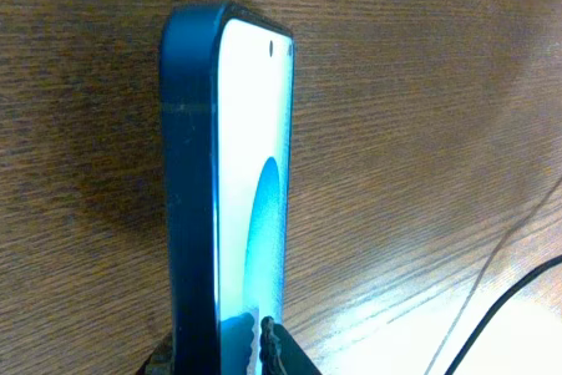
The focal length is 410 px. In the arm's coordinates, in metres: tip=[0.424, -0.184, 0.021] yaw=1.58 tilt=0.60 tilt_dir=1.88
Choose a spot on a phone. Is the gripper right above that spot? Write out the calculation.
Phone: at (233, 300)
Where the gripper would land: (172, 289)
Gap right in the picture ≈ -0.012 m, ignoring height (the point only appears right of the landing spot because of the viewpoint)
Gap up in the picture ≈ 0.025 m, ignoring height (the point only appears below the landing spot because of the viewpoint)
Picture right, in the arm's axes = (cos(yaw), sin(yaw)) = (cos(1.58), sin(1.58)) = (-0.009, 1.000)
Picture up, in the arm's axes = (-sin(yaw), cos(yaw)) = (-1.000, -0.009)
Move = gap right × picture right + gap up × picture up = -0.012 × (-0.009, 1.000) + 0.025 × (-1.000, -0.009) = (-0.025, -0.012) m
Goal = tip + move = (0.424, -0.184) + (-0.025, -0.012) = (0.399, -0.196) m
Length of the move = √((-0.025)² + (-0.012)²) = 0.028 m
Lined up (within 0.02 m)? 0.028 ≥ 0.02, so no
